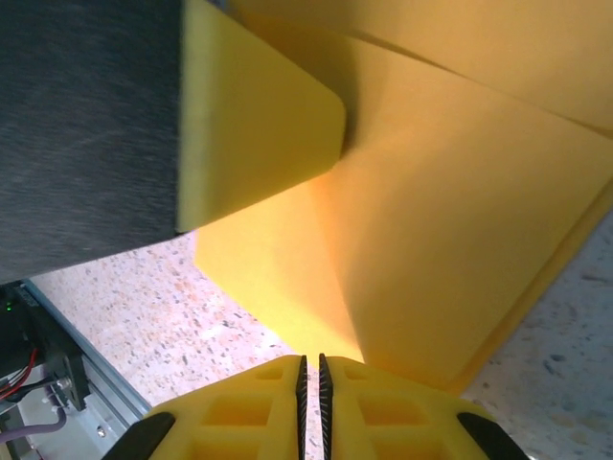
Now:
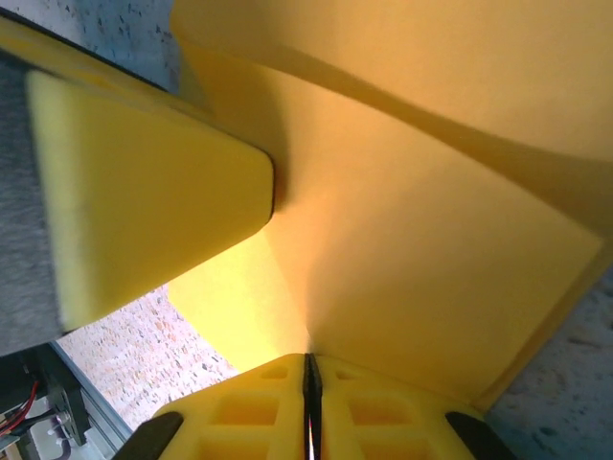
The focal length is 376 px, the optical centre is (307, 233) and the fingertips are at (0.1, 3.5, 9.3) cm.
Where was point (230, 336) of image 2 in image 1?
[257, 292]
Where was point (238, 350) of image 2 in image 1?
[267, 305]
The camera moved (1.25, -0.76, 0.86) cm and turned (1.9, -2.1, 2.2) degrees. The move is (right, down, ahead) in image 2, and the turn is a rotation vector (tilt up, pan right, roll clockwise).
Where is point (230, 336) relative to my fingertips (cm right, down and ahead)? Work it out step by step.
In image 1: (257, 292)
Lens distortion: small
With the camera's turn undone = (257, 292) rotated by (-1.9, 2.1, -2.2) degrees = (273, 306)
Disparity in x = 273 - 230 = 43 px
Pixels from centre = 273 - 307 = -34 px
Depth = (focal length * move right - pixels from centre * move ahead) / disparity = (376 * 1.25 - (-34) * 0.86) / 43 = (470 - (-29.24)) / 43 = 499.24 / 43 = 11.6 cm
Right of the camera = (x - centre x) * depth / focal length = (230 - 307) * 11.6 / 376 = -2.4 cm
Down from the camera = (y - centre y) * depth / focal length = (336 - 233) * 11.6 / 376 = 3.2 cm
From the fingertips = (right, down, depth) - fingertips = (-2.4, 3.2, 11.6) - (0.1, 3.5, 9.3) = (-2.5, -0.3, 2.3) cm
If I closed now, would that point be between the fingertips? no
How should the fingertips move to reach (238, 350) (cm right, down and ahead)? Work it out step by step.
In image 1: (267, 305)
Lens distortion: small
With the camera's turn undone = (267, 305) rotated by (-1.9, 2.1, -2.2) degrees = (284, 319)
Disparity in x = 284 - 238 = 46 px
Pixels from centre = 284 - 307 = -23 px
Depth = (focal length * move right - pixels from centre * move ahead) / disparity = (376 * 1.25 - (-23) * 0.86) / 46 = (470 - (-19.78)) / 46 = 489.78 / 46 = 10.6 cm
Right of the camera = (x - centre x) * depth / focal length = (238 - 307) * 10.6 / 376 = -1.9 cm
Down from the camera = (y - centre y) * depth / focal length = (350 - 233) * 10.6 / 376 = 3.3 cm
From the fingertips = (right, down, depth) - fingertips = (-1.9, 3.3, 10.6) - (0.1, 3.5, 9.3) = (-2.0, -0.2, 1.3) cm
If I closed now, would that point be between the fingertips? maybe
